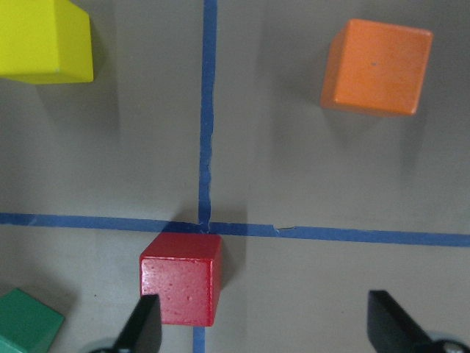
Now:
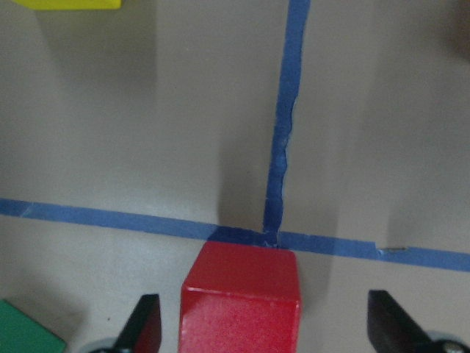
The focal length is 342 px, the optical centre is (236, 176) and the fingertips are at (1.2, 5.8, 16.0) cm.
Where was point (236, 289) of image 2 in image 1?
[174, 255]
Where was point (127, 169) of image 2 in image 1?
[103, 187]
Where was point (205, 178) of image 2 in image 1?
[157, 189]
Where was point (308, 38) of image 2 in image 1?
[216, 95]
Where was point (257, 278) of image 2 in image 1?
[189, 248]
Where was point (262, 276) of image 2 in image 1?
[193, 248]
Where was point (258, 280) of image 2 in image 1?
[189, 249]
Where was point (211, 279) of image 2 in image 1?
[158, 252]
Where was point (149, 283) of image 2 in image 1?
[123, 266]
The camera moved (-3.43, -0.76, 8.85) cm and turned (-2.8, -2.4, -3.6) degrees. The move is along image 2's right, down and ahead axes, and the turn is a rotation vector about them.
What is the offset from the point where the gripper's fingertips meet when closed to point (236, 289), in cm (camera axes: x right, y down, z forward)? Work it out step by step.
In image 1: (174, 255)
Lens distortion: small
With the camera's turn undone = (174, 255) rotated by (2.8, 2.4, 3.6) degrees = (185, 234)
Disparity in y = 234 − 289 = -55 px
Pixels from centre = 234 − 176 = 58 px
Depth = (focal length × move down − pixels from centre × move ahead) ÷ disparity = (342 × (-0.76) − 58 × 8.85) ÷ (-55) = (-259.92 − 513.3) ÷ (-55) = -773.22 ÷ (-55) = 14.1 cm
Right of the camera = (x − centre x) × depth ÷ focal length = (236 − 236) × 14.1 ÷ 342 = 0.0 cm
Down from the camera = (y − centre y) × depth ÷ focal length = (289 − 176) × 14.1 ÷ 342 = 4.7 cm
From the fingertips = (right, down, depth) − fingertips = (0.0, 4.7, 14.1) − (1.2, 5.8, 16.0) = (-1.2, -1.1, -1.9) cm
Between the fingers? maybe
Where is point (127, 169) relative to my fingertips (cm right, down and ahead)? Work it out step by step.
In image 1: (103, 187)
Lens distortion: small
With the camera's turn undone = (103, 187) rotated by (2.8, 2.4, 3.6) degrees = (119, 162)
Disparity in x = 119 − 127 = -8 px, too small to triangulate
Estimated depth ≈ 18.4 cm
Right of the camera = (x − centre x) × depth ÷ focal length = (127 − 236) × 18.4 ÷ 342 = -5.9 cm
Down from the camera = (y − centre y) × depth ÷ focal length = (169 − 176) × 18.4 ÷ 342 = -0.4 cm
From the fingertips = (right, down, depth) − fingertips = (-5.9, -0.4, 18.4) − (1.2, 5.8, 16.0) = (-7.1, -6.2, 2.4) cm
Between the fingers? no
